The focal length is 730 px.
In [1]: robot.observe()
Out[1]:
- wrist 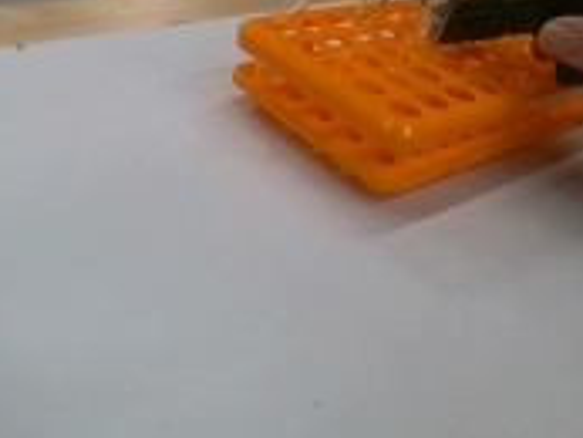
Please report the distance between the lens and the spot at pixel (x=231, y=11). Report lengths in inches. roughly 23.2 inches
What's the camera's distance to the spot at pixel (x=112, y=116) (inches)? roughly 14.9 inches
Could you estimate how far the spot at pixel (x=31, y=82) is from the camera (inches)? roughly 15.3 inches
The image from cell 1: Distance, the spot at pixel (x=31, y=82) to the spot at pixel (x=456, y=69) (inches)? roughly 9.1 inches
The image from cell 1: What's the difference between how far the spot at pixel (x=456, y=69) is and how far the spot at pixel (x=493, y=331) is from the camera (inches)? roughly 3.9 inches
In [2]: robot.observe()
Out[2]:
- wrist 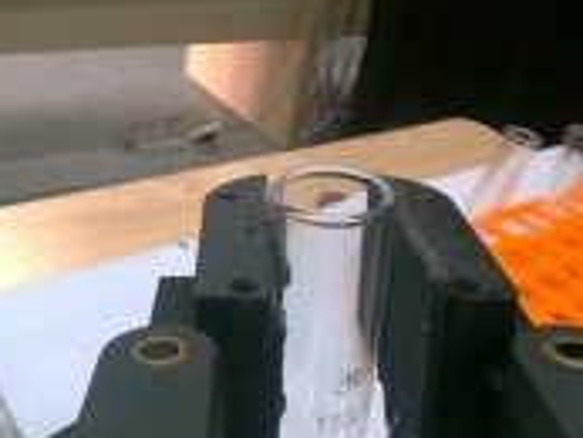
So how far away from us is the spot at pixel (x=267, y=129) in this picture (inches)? roughly 82.9 inches
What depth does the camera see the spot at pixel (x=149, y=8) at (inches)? roughly 64.2 inches
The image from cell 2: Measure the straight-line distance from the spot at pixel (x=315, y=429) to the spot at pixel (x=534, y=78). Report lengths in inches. roughly 54.9 inches
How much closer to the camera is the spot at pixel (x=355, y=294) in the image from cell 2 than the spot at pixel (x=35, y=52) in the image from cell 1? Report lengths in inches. 12.7 inches
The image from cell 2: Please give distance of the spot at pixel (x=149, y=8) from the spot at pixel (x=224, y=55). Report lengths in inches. roughly 23.5 inches
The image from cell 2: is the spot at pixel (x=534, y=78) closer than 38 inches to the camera no
